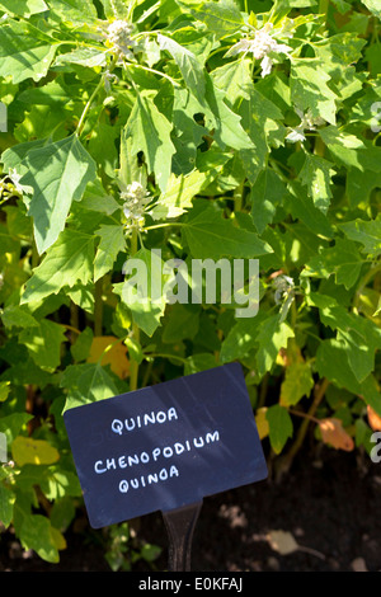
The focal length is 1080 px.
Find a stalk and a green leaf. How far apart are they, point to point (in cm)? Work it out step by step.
Stalk: pixel (133, 325), depth ~ 87.5 cm
Green leaf: pixel (56, 186), depth ~ 75.4 cm
Gap in the image plane ~ 11.2 cm
Depth gap = 87.5 - 75.4 = 12.1 cm
Straight-line distance = sqrt(gap in the image plane**2 + depth gap**2) = sqrt(11.2**2 + 12.1**2) = 16.5 cm
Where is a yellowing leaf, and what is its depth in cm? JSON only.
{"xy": [33, 451], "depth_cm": 96.8}
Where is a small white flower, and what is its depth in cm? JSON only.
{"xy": [262, 46], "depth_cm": 78.4}
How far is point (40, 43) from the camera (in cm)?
77.3
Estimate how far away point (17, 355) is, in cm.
95.7
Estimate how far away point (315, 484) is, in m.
1.192
